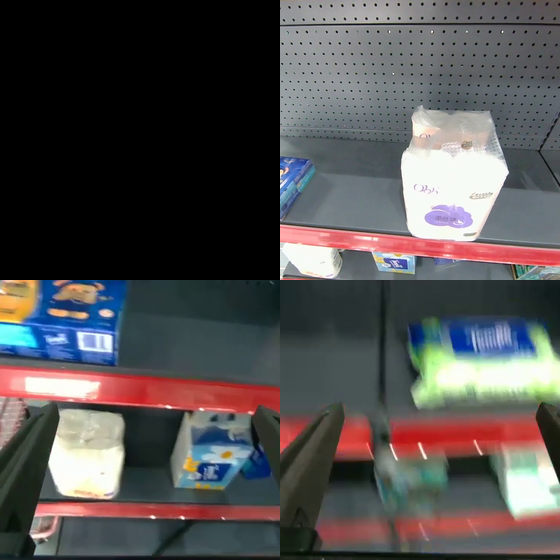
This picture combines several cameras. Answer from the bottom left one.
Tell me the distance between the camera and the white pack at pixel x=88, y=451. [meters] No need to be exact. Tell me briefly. About 0.55 m.
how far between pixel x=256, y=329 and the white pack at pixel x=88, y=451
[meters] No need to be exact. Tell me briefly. Around 0.39 m.
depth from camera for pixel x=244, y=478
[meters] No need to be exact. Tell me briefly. Roughly 0.74 m from the viewpoint.
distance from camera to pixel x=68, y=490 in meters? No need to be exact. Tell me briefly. 0.65 m, roughly.
